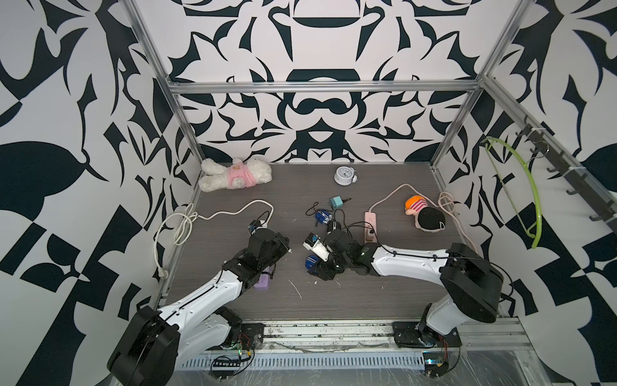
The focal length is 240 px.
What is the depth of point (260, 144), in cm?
116.6
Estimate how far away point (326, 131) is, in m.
1.12
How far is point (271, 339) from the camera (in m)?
0.75
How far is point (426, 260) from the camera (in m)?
0.51
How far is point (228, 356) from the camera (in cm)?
72.0
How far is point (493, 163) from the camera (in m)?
0.86
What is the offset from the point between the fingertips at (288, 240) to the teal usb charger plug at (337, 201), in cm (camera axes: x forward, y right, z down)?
18.5, 19.3, -12.6
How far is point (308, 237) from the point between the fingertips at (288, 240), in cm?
12.6
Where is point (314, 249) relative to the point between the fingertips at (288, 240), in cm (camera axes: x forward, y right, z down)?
-9.2, 9.1, 1.1
